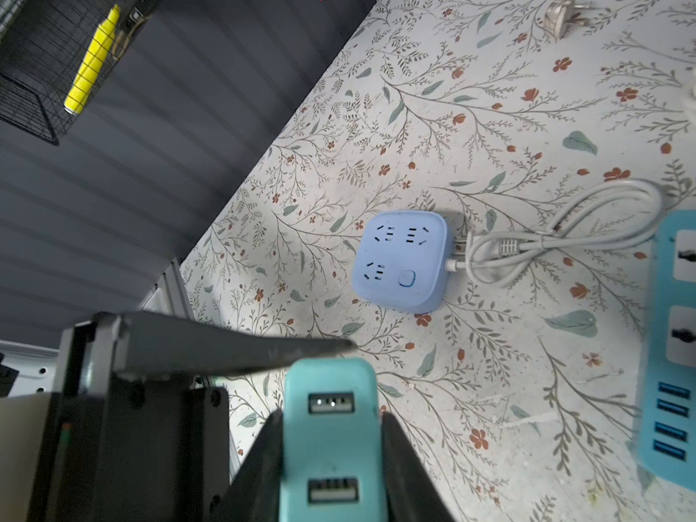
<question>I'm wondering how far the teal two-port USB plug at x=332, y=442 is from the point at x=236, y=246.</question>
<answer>511 millimetres</answer>
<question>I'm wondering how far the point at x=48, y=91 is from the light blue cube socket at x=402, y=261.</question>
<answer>545 millimetres</answer>
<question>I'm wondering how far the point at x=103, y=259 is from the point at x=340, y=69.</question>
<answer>564 millimetres</answer>
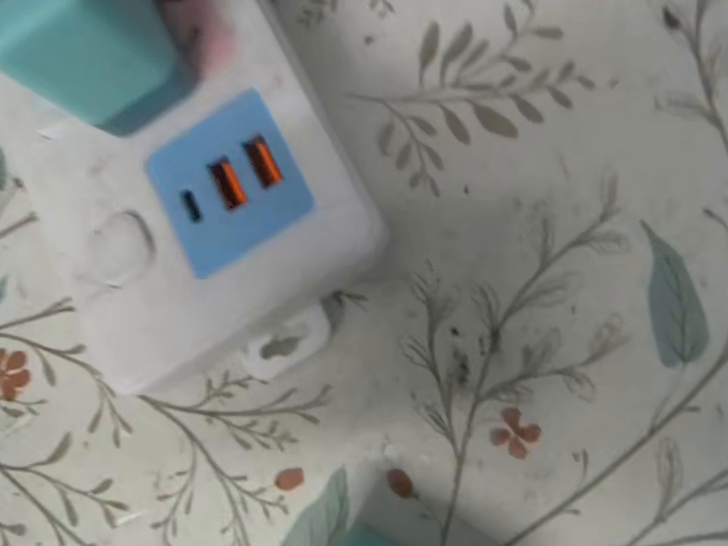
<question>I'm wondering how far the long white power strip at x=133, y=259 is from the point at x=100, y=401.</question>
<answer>55 millimetres</answer>
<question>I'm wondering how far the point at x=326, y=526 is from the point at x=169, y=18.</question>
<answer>133 millimetres</answer>
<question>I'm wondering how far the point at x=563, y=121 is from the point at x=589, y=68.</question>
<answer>15 millimetres</answer>
